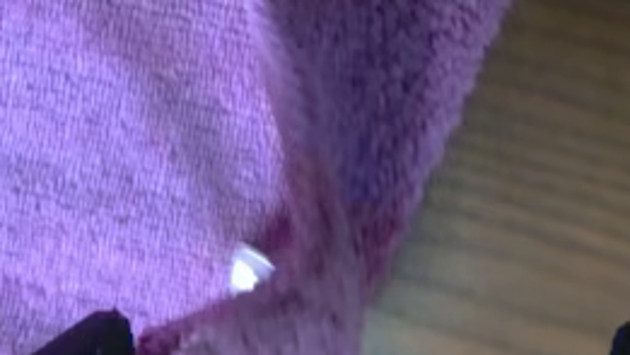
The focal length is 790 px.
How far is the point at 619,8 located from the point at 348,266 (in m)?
0.07

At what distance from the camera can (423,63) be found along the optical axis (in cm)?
13.4

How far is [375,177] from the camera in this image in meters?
0.14

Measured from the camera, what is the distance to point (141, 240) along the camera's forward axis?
15.1cm

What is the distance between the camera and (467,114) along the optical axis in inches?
5.42

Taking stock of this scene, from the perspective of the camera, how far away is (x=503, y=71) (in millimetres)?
134

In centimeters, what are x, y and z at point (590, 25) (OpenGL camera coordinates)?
(4.7, 2.6, -12.9)

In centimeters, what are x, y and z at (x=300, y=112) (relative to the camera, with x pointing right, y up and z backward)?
(-0.2, 1.2, -13.6)

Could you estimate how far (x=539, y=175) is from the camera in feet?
0.46

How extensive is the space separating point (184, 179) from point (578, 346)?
3.23 inches

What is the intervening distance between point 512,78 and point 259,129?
4.6cm

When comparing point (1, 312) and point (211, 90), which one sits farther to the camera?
point (1, 312)

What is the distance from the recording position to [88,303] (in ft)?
0.52

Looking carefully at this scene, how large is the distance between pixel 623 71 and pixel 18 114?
0.11 m

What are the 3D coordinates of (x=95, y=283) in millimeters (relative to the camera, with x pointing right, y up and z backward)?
(-42, -20, -156)

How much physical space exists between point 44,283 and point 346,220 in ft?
0.20

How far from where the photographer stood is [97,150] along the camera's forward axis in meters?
0.15

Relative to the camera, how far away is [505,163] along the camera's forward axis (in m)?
0.14
